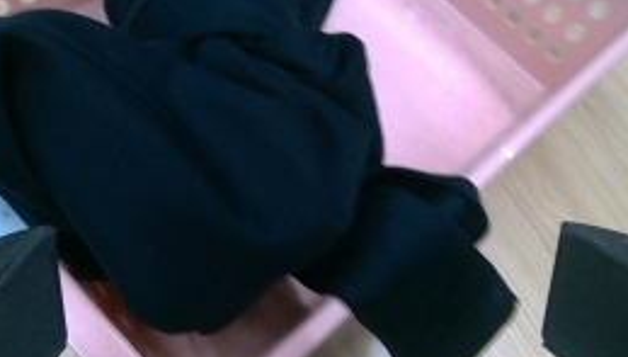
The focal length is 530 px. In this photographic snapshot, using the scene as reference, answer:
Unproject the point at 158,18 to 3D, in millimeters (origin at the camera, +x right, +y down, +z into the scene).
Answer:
(-55, -56, 183)

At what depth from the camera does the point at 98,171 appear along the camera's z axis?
0.120 metres

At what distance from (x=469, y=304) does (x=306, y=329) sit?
2.26 inches

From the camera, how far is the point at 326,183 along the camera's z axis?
0.462ft

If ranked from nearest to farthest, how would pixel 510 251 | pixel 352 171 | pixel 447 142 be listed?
pixel 352 171 < pixel 510 251 < pixel 447 142

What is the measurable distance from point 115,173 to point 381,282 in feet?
0.258

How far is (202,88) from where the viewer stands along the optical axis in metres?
0.139

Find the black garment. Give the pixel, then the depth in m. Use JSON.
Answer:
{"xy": [214, 134], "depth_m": 0.133}

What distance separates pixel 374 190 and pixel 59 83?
92 mm

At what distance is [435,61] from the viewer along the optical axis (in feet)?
1.034

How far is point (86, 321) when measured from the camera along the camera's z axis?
0.124m

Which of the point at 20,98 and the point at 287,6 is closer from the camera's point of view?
the point at 20,98

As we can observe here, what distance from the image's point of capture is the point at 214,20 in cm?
17.4

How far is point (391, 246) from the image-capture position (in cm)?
15.3

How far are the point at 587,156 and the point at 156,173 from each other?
0.268 metres

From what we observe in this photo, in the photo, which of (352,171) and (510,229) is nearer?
(352,171)

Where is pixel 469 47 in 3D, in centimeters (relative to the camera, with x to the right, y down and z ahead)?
(9.0, -7.7, 32.7)

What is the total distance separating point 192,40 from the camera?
0.171 meters

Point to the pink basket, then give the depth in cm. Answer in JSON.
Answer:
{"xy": [517, 71], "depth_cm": 32.8}
